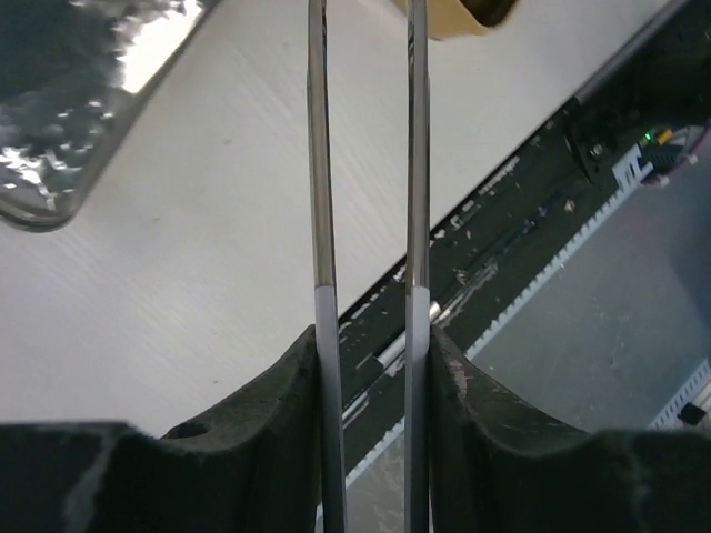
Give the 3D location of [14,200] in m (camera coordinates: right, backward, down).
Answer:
(-0.182, -0.264, -0.035)

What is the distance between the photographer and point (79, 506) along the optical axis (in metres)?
0.03

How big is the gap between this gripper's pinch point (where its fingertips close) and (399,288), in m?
0.24

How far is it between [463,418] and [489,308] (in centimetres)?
37.4

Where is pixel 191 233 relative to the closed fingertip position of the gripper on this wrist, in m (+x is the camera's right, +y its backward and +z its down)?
(-0.110, -0.161, -0.040)

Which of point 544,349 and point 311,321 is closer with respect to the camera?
point 311,321

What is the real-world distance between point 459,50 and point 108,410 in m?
0.35

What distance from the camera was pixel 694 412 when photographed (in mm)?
657

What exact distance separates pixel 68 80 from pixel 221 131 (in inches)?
3.20

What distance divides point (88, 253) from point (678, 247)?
585 millimetres

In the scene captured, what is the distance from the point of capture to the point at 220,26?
0.923ft

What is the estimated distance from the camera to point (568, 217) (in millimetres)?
442

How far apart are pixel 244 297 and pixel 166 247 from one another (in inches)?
2.44

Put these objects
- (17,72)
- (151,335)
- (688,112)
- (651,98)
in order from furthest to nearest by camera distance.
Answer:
(651,98)
(688,112)
(151,335)
(17,72)

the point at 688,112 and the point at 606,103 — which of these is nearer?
the point at 688,112

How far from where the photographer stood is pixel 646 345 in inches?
22.22

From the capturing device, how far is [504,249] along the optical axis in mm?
421

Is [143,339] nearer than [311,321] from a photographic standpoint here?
Yes

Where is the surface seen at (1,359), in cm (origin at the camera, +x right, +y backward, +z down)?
(-20.5, -28.7, 5.4)

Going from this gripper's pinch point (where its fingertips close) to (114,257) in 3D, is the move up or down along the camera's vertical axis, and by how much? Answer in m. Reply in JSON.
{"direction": "up", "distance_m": 0.025}

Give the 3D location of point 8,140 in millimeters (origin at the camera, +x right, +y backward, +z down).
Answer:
(-179, -255, -65)

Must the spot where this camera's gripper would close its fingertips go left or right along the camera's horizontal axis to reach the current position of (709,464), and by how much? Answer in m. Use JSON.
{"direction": "right", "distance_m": 0.018}

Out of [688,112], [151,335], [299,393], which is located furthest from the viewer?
[688,112]

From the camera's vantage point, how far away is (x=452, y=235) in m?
0.40

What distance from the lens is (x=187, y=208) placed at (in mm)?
305

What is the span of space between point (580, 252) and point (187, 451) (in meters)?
0.49

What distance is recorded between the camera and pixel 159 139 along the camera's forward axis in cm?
28.6
